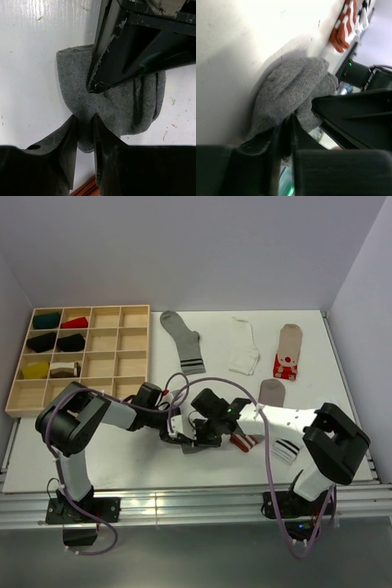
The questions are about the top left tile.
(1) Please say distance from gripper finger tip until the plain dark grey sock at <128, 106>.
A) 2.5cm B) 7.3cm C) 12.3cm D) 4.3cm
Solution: D
